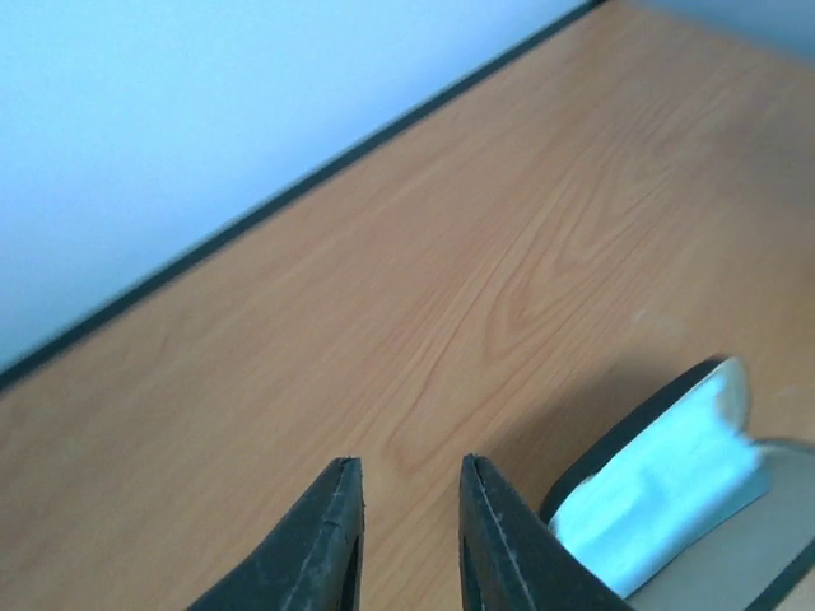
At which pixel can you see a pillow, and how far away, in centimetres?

I can't see the pillow here.

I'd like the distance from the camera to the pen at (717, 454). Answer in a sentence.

I don't see a pen.

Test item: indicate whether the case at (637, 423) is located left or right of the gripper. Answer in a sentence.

To reach the case at (637, 423), the hand has to go right.

